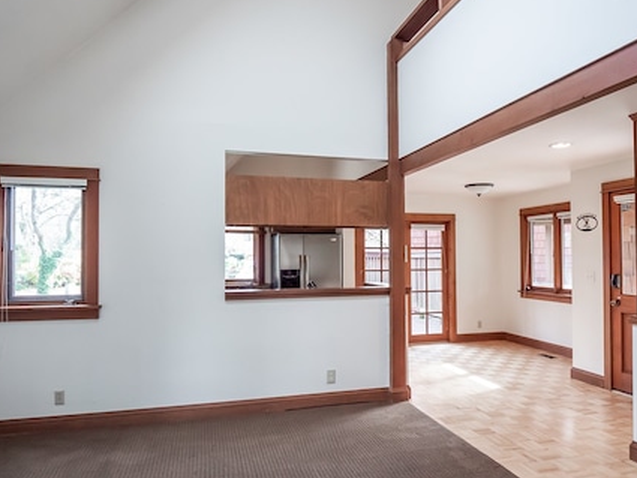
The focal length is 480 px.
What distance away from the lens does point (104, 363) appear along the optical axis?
3978mm

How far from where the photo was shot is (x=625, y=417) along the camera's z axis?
3863 mm

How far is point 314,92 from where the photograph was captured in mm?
4482

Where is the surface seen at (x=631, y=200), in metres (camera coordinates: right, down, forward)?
(3.11, -0.39, 4.62)

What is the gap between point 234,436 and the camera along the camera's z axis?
3.65m

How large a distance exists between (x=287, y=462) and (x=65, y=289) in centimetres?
229

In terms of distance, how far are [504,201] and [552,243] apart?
1.13 metres

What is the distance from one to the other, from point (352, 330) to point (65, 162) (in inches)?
111

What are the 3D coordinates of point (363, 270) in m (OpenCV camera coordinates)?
(0.64, 0.45, 6.71)

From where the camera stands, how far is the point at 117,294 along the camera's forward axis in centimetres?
401

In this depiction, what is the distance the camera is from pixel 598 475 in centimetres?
285

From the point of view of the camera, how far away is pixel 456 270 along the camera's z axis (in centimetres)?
740

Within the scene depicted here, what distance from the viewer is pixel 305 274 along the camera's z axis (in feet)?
17.0

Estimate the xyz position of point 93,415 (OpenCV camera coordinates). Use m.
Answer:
(-1.80, 1.42, 3.94)

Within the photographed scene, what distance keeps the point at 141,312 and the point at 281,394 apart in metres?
1.39

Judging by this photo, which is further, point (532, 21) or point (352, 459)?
point (352, 459)

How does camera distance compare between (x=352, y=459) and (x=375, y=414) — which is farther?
(x=375, y=414)

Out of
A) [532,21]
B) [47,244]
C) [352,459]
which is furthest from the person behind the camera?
[47,244]

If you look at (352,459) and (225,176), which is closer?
(352,459)

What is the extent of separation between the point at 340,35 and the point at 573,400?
13.4 feet

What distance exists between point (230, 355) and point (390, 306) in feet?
5.10

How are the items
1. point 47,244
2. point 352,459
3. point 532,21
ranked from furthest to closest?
point 47,244
point 352,459
point 532,21

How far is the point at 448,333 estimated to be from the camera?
741 centimetres
